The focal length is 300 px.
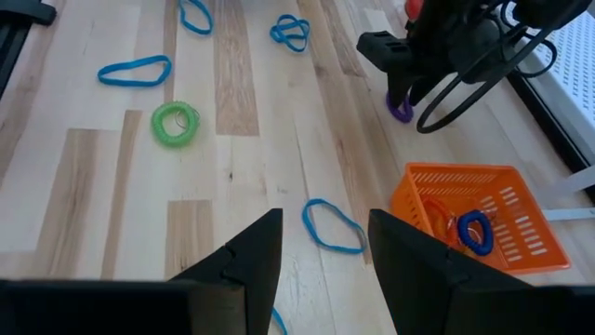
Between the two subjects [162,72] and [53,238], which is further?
[162,72]

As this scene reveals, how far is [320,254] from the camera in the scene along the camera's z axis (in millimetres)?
281

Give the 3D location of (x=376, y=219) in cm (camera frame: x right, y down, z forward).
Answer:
(2.5, 1.5, 9.5)

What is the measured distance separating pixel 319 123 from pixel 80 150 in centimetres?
24.4

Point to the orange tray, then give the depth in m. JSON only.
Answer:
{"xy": [521, 214], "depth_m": 0.329}

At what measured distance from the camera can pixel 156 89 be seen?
32.2 cm

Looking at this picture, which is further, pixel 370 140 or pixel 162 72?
pixel 370 140

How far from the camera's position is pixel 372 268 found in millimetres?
290

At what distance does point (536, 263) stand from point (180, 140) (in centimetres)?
38.0

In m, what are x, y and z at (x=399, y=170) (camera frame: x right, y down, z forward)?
(0.122, 0.001, 0.366)

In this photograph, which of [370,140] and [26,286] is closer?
[26,286]

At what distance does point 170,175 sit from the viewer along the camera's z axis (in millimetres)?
278

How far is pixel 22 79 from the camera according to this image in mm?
283

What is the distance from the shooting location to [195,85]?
34.1cm

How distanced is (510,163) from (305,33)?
0.356 meters

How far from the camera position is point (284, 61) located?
0.406 metres

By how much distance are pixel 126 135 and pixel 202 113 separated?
0.076m

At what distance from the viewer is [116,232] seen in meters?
0.240
